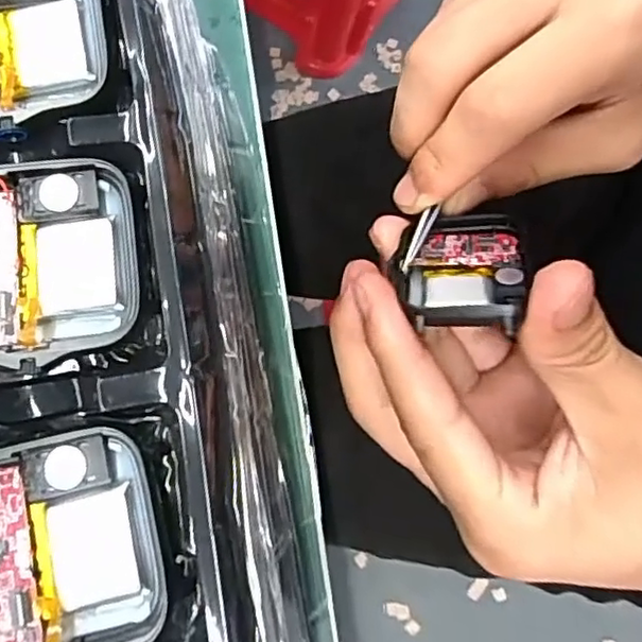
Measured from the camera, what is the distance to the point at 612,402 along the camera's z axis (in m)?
0.20

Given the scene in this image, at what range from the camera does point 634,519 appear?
0.673 feet

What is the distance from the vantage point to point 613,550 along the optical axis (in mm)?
209

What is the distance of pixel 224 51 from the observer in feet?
0.74

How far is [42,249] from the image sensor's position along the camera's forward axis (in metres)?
0.12

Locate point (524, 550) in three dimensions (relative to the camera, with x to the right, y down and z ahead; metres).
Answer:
(0.051, 0.059, 0.208)

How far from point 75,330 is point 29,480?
0.03m

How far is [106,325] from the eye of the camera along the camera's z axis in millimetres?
124

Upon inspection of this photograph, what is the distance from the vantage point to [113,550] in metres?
0.12

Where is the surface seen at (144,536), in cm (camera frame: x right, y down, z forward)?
(-3.3, 3.7, 12.2)

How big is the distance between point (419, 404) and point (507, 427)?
51mm

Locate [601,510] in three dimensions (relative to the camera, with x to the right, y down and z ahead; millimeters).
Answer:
(71, 47, 206)

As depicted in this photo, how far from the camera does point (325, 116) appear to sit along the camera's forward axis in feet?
1.65

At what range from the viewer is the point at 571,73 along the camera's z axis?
181mm
